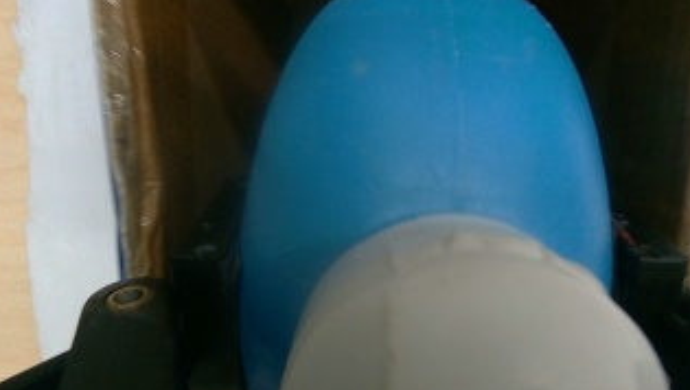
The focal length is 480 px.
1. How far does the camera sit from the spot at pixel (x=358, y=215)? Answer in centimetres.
About 7.0cm.
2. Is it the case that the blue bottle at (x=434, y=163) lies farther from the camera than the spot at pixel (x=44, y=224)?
No.
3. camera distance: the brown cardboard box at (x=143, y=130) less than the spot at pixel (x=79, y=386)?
No.
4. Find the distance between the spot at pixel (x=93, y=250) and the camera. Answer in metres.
About 0.263m.
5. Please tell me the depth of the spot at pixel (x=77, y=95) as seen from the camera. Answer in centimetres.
About 24.5cm.
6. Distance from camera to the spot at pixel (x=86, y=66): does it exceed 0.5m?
No.
